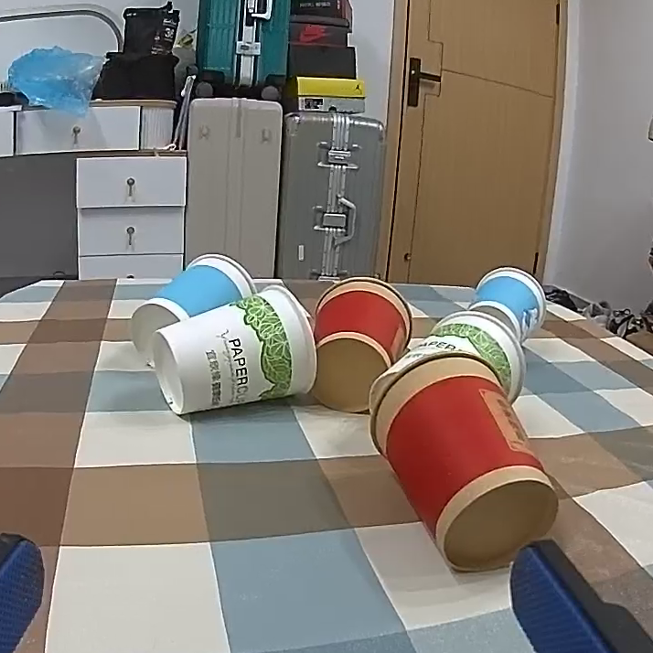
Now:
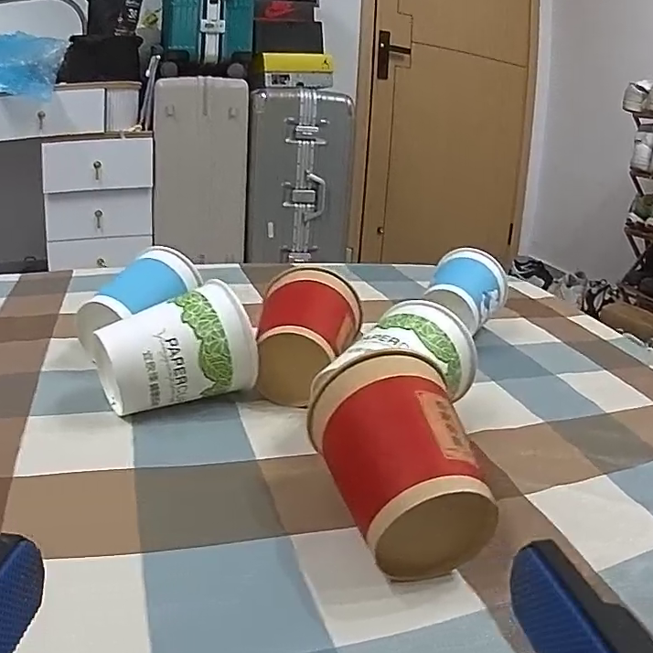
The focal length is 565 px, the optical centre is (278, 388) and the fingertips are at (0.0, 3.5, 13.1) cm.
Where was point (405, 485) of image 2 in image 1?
[473, 476]
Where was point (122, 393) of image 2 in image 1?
[183, 391]
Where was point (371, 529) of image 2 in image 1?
[441, 519]
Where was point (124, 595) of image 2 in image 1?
[195, 581]
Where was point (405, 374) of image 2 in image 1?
[467, 374]
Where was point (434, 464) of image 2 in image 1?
[499, 456]
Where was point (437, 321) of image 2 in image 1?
[489, 331]
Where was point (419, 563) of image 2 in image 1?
[481, 555]
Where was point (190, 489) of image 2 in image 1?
[254, 484]
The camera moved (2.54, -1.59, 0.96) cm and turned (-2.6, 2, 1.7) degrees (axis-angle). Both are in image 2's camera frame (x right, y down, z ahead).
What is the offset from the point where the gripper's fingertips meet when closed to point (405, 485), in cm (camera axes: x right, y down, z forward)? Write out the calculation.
In image 1: (473, 476)
Lens distortion: too large to triangulate
Estimated depth: about 23.4 cm
Right of the camera: about 5.4 cm
Down from the camera: about 4.2 cm
From the fingertips = (right, down, depth) - fingertips = (5.4, 4.2, 23.4) - (0.0, 3.5, 13.1) = (5.4, 0.7, 10.3) cm
If I closed now, would that point be between the fingertips? no
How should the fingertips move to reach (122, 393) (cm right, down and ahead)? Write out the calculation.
In image 1: (183, 391)
Lens distortion: too large to triangulate
Estimated depth: about 35.6 cm
Right of the camera: about -10.2 cm
Down from the camera: about 0.4 cm
From the fingertips = (right, down, depth) - fingertips = (-10.2, 0.4, 35.6) - (0.0, 3.5, 13.1) = (-10.2, -3.1, 22.5) cm
If I closed now, would that point be between the fingertips? no
